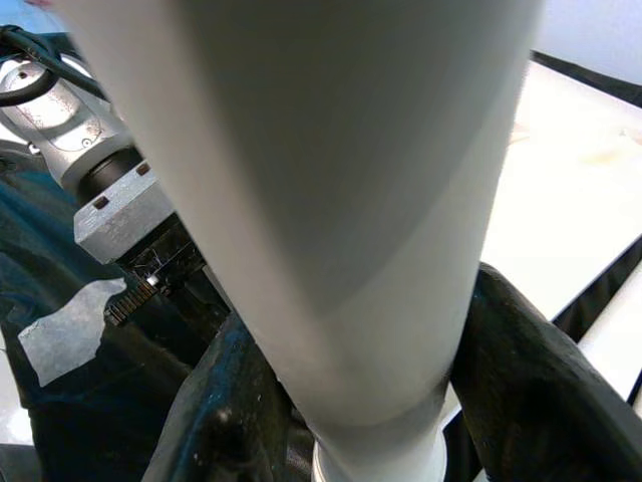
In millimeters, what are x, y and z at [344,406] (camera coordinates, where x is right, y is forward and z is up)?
(4, 63, -26)

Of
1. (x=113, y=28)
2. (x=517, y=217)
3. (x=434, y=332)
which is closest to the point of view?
(x=113, y=28)

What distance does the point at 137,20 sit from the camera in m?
0.036

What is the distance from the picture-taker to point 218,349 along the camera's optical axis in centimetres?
6.3

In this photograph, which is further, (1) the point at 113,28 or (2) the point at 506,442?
(2) the point at 506,442

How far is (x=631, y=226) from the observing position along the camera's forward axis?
29.0 cm

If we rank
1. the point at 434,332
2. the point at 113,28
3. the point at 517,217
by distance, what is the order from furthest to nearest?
1. the point at 517,217
2. the point at 434,332
3. the point at 113,28

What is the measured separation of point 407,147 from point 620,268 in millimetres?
281

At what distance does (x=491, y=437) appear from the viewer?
6.3 centimetres

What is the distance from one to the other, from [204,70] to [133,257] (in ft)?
0.441

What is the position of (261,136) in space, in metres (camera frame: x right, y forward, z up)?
(-0.006, 0.042, 0.010)

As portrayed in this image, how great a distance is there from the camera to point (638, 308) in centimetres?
22.7

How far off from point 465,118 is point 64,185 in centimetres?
20.6

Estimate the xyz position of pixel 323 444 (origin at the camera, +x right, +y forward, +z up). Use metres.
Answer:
(0.001, 0.080, -0.041)

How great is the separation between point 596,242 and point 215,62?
30.9 cm

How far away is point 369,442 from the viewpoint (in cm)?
7.2

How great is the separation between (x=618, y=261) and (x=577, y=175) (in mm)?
93

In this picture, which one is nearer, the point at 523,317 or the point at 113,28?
the point at 113,28

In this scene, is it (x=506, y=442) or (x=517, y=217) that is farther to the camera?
(x=517, y=217)

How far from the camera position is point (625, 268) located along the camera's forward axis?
258 millimetres

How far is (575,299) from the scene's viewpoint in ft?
0.773

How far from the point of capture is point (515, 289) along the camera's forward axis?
70mm

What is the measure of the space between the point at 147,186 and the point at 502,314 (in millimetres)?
129
